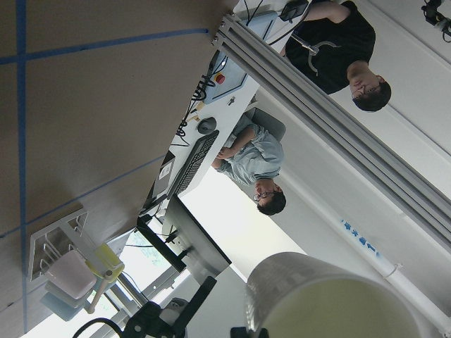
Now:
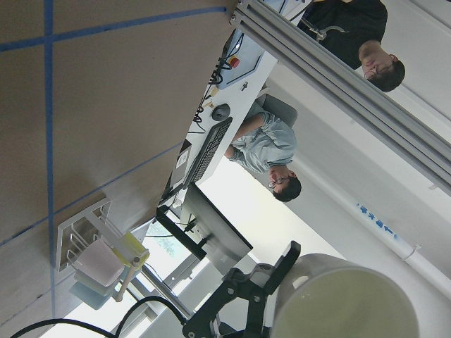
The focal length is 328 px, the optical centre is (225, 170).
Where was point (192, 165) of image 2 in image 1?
[177, 176]
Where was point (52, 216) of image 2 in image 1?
[24, 226]
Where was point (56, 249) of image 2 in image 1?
[29, 258]
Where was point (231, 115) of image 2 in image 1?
[217, 128]
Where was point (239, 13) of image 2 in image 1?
[221, 34]
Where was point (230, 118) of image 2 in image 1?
[217, 131]
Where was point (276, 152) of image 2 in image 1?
[263, 164]
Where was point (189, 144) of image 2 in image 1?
[173, 156]
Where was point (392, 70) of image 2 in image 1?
[378, 91]
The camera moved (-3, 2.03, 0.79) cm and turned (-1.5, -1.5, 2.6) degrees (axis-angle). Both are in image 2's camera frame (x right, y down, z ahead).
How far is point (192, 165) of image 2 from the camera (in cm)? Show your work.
Same point in image 1: (177, 176)
Lens distortion: small
With the camera's turn undone = (177, 176) rotated by (1.5, 1.5, -2.6) degrees = (186, 169)
Parallax in x = 186 - 192 = -6 px, too small to triangulate
Estimated depth ≈ 150.4 cm
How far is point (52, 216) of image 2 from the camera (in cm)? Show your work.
Same point in image 1: (24, 226)
Lens distortion: small
With the camera's turn undone = (24, 226) rotated by (1.5, 1.5, -2.6) degrees = (39, 225)
Parallax in x = 39 - 52 = -13 px
Pixels from centre = 39 - 225 = -186 px
Depth = (focal length × move right - pixels from centre × move ahead) / parallax = (328 × (-3) - (-186) × 0.79) / (-13) = (-984 - (-146.94)) / (-13) = -837.06 / (-13) = 64.4 cm
